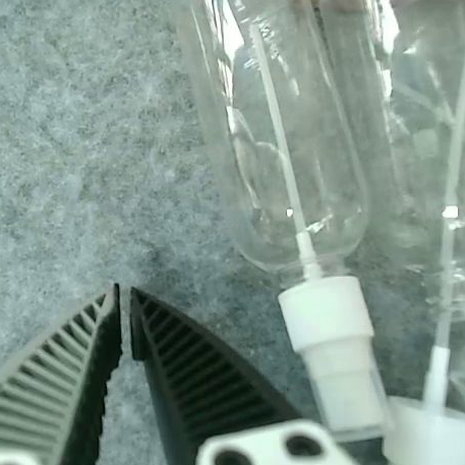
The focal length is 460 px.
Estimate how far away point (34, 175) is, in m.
0.167
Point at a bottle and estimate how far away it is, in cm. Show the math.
Position in the image: (293, 192)
Opposite edges: (230, 230), (367, 195)
Size in the image = sqrt((367 - 230)^2 + (230 - 195)^2) = 141 px
Real size ≈ 4.6 cm
Distance = focal length * real size / size in the image = 460 * 4.6 / 141 = 15.0 cm
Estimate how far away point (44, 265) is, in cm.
16.3
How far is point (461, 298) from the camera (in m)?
0.137
